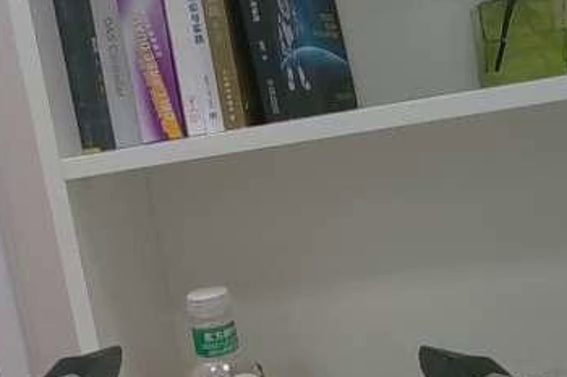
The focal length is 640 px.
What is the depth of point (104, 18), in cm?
60.0
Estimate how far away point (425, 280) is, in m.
0.761
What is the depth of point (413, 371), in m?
0.781
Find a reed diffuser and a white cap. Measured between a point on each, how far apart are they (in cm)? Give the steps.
Reed diffuser: at (525, 26), depth ≈ 66.8 cm
White cap: at (206, 301), depth ≈ 57.8 cm
Difference in the image plane ≈ 43.1 cm
Depth difference = 66.8 - 57.8 = 9.0 cm
Straight-line distance = √(difference in the image plane² + depth difference²) = √(43.1² + 9.0²) = 44.0 cm
